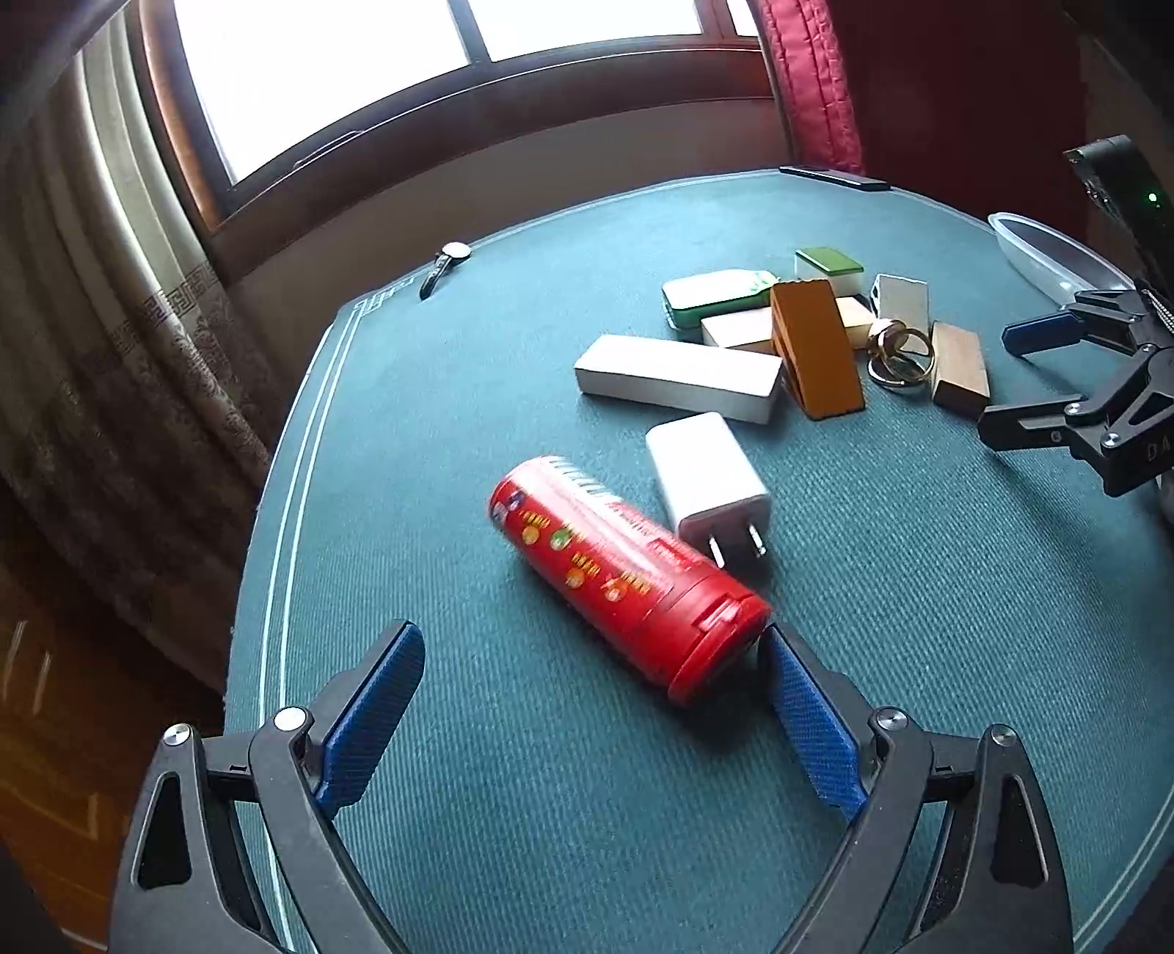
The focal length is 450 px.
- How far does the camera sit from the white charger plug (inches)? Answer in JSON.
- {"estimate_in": 5.1}
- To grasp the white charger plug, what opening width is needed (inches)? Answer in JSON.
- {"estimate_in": 1.2}
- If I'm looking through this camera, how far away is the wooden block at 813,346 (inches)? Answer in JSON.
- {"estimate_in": 6.5}
